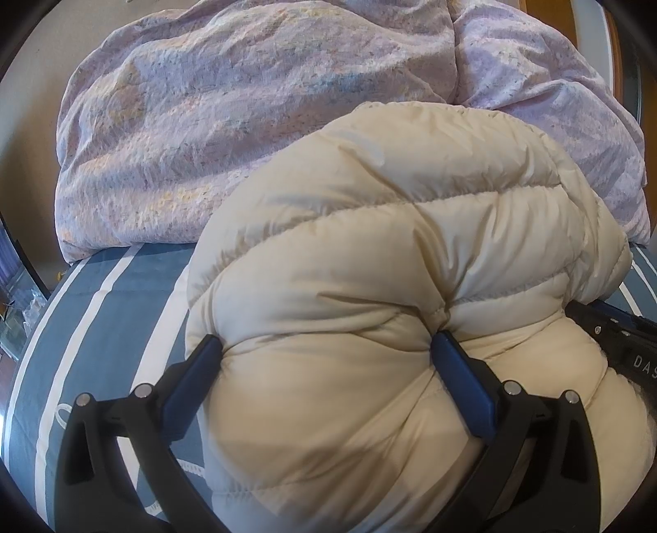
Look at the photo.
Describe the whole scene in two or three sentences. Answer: A puffy cream quilted item, which looks like a padded jacket, is bunched up between black gripper jaws with dark blue pads. Behind it, a pale lavender floral quilt lies heaped on a bed covered with a blue-grey and white striped sheet. A plain wall is visible at the upper left.
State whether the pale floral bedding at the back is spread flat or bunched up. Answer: Bunched up
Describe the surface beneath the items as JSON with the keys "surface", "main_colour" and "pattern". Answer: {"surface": "bed", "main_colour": "blue-grey", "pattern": "white stripes"}
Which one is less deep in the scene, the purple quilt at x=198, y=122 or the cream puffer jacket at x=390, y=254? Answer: cream puffer jacket
